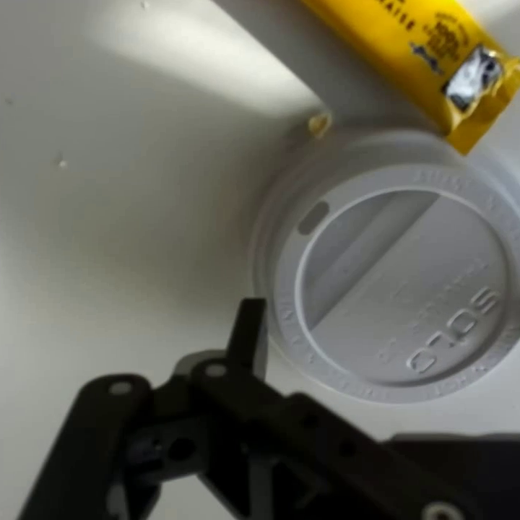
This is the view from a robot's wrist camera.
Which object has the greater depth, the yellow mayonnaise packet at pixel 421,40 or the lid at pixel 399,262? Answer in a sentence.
Out of the yellow mayonnaise packet at pixel 421,40 and the lid at pixel 399,262, the one further from the camera is the lid.
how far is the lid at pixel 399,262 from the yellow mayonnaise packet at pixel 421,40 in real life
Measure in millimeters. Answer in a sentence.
The estimated distance from the lid at pixel 399,262 to the yellow mayonnaise packet at pixel 421,40 is 60 millimeters.
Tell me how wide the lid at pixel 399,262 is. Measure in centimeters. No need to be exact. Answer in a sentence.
The lid at pixel 399,262 is approximately 9 centimeters in width.
